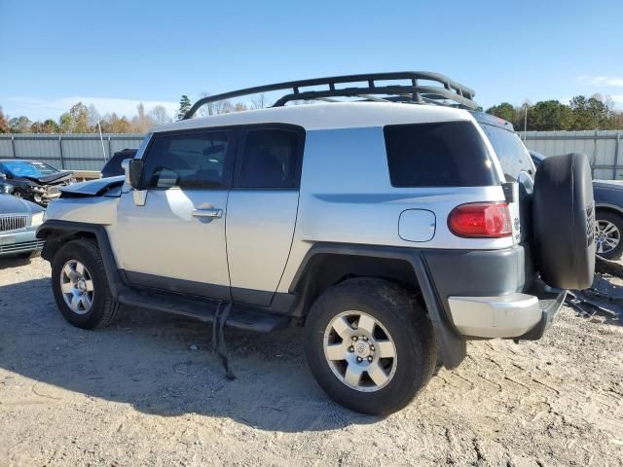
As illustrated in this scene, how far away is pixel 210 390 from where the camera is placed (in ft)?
11.8

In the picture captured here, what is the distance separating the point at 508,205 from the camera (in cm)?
282

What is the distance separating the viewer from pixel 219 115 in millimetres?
3994

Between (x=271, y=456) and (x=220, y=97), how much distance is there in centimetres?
297

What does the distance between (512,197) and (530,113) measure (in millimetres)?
32707

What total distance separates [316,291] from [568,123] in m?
32.3

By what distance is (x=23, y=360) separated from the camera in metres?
4.15

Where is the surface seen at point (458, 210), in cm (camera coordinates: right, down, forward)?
(83, -13, 279)

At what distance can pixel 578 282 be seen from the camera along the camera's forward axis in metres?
3.09

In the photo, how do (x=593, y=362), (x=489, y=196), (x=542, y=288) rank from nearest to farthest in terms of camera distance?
(x=489, y=196) → (x=542, y=288) → (x=593, y=362)

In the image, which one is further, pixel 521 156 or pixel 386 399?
pixel 521 156

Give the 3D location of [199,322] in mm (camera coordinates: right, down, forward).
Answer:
(-1146, 908, 5031)

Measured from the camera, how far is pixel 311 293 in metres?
3.54

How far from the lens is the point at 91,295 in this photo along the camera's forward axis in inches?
188

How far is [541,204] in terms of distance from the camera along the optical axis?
3.04 meters

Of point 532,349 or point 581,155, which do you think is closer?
point 581,155

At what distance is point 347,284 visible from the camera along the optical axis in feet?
10.7

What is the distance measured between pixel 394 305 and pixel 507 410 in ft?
3.59

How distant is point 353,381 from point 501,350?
170cm

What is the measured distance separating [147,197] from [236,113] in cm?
108

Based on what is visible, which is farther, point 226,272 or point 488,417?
point 226,272

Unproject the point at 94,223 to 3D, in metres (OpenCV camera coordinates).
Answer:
(-2.00, -0.09, 4.57)

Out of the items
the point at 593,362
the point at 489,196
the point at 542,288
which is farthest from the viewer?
the point at 593,362
